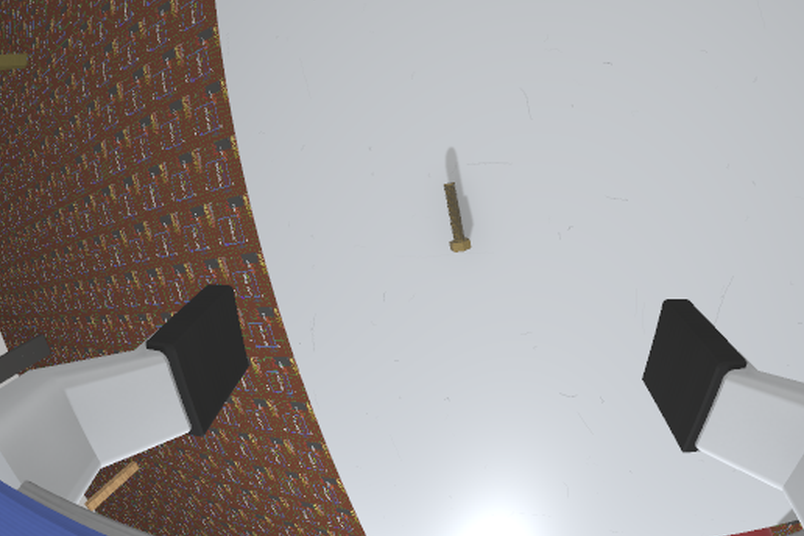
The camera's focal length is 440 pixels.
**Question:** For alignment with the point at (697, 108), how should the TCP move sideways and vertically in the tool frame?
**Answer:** Right by 155mm; up by 53mm

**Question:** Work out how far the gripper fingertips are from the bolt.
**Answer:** 199mm

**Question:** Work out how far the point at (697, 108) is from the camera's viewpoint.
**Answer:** 233mm

